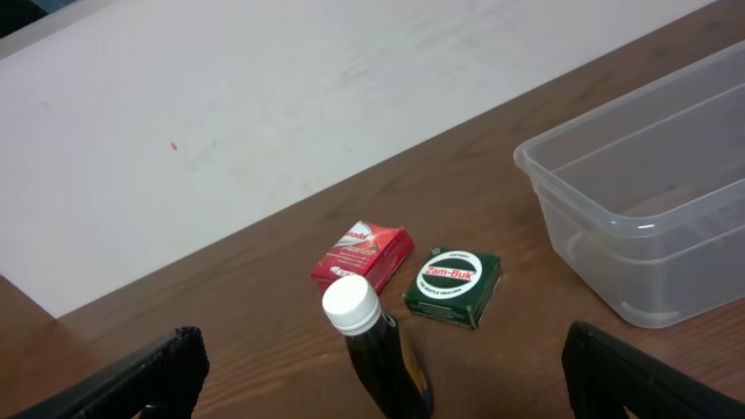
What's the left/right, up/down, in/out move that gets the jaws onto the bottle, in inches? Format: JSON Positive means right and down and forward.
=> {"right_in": 0.3, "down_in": 4.2, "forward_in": 3.4}
